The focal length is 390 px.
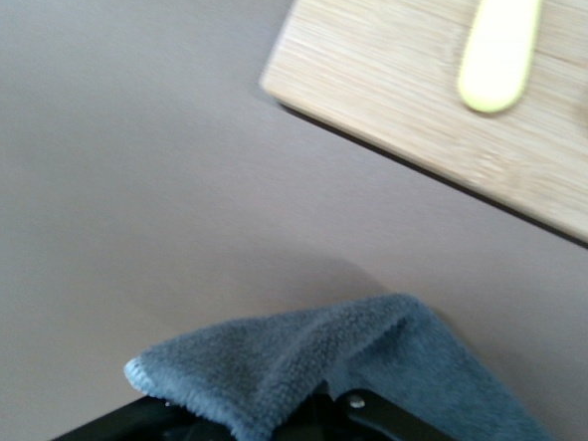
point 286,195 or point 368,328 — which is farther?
point 286,195

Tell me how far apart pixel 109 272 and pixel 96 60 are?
0.384 ft

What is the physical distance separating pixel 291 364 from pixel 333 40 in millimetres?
137

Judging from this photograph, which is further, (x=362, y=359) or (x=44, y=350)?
(x=44, y=350)

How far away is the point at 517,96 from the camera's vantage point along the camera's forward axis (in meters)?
0.140

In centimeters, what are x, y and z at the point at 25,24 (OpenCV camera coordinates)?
(-15.5, -11.3, 22.4)

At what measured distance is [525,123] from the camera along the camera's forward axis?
148 mm

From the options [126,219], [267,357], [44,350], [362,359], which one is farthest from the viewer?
[44,350]

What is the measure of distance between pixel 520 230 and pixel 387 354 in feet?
0.255

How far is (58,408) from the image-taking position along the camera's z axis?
23.1 centimetres

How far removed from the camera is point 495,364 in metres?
0.163

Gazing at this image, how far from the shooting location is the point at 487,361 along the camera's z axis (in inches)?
6.48

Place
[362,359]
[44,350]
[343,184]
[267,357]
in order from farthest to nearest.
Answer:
[44,350] > [343,184] > [362,359] > [267,357]

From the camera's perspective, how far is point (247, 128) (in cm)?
19.1

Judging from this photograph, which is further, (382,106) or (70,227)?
(70,227)

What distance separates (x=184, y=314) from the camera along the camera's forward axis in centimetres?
20.6

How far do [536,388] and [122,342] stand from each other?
0.680ft

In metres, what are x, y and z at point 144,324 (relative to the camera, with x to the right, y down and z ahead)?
(-0.082, 0.057, 0.213)

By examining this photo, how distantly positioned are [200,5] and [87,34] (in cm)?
7.0

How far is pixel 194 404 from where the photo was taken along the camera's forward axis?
0.321 feet

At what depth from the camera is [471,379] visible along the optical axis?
0.514 ft

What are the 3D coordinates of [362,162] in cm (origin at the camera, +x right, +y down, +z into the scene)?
(3.2, -2.7, 17.9)

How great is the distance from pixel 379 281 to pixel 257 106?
103 millimetres
